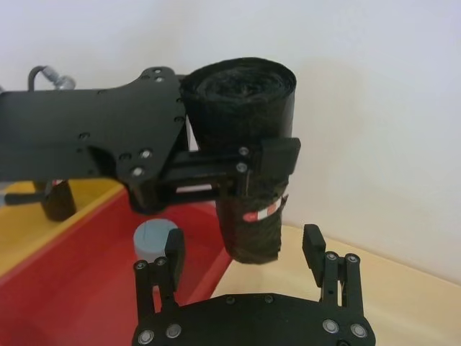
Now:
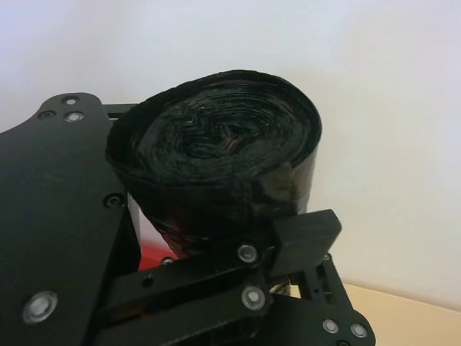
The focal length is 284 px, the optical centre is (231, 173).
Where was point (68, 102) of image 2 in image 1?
[156, 71]
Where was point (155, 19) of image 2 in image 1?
[217, 16]
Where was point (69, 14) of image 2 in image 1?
[155, 11]
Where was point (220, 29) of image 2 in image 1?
[267, 24]
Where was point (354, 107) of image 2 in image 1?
[371, 91]
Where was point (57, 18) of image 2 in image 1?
[147, 13]
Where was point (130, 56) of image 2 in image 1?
[196, 43]
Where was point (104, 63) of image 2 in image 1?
[177, 48]
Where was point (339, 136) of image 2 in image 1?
[357, 115]
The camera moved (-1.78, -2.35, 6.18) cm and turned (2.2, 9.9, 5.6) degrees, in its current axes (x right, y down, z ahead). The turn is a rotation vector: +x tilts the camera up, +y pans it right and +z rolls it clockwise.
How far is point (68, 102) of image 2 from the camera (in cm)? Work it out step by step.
Same point in image 1: (156, 71)
Lens distortion: small
Corrected for the turn = (156, 71) rotated by (-2.2, -9.9, -5.6) degrees = (92, 87)
Shift in x = 92 − 68 = 24 px
Pixels from centre = 92 − 231 = -139 px
Depth = (focal length × move right − pixels from centre × move ahead) ÷ shift = (284 × (-1.78) − (-139) × 6.18) ÷ 24 = (-505.52 − (-859.02)) ÷ 24 = 353.5 ÷ 24 = 14.7 cm
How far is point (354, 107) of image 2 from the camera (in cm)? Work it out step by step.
Same point in image 1: (371, 91)
Lens distortion: small
Corrected for the turn = (371, 91) rotated by (-2.2, -9.9, -5.6) degrees = (306, 97)
Shift in x = 306 − 354 = -48 px
Pixels from centre = 306 − 231 = 75 px
Depth = (focal length × move right − pixels from centre × move ahead) ÷ shift = (284 × (-1.78) − 75 × 6.18) ÷ (-48) = (-505.52 − 463.5) ÷ (-48) = -969.02 ÷ (-48) = 20.2 cm
